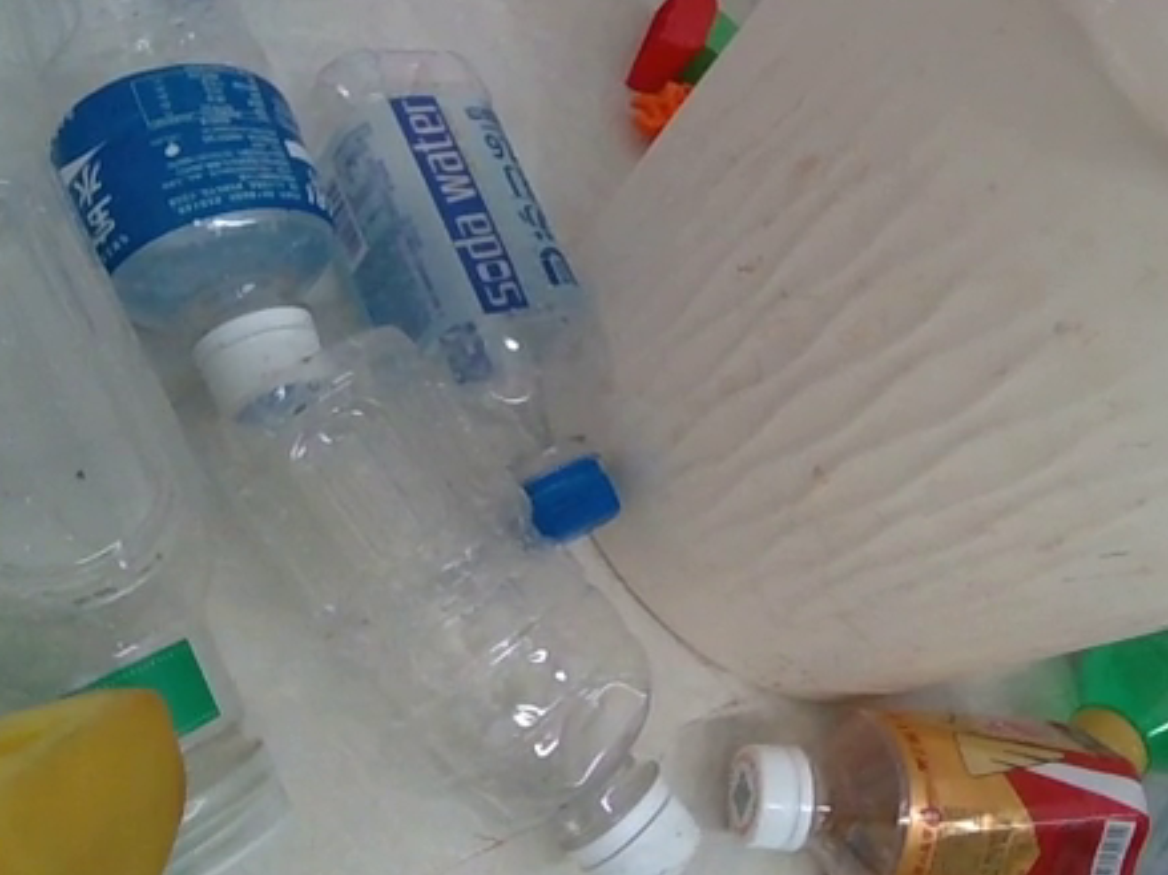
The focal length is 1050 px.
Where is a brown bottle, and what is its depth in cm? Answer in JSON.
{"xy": [921, 812], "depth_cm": 31.0}
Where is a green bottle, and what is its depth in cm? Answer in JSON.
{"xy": [1158, 695], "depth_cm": 40.9}
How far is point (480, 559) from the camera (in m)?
0.265
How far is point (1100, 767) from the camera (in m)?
0.340
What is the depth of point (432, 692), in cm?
25.5
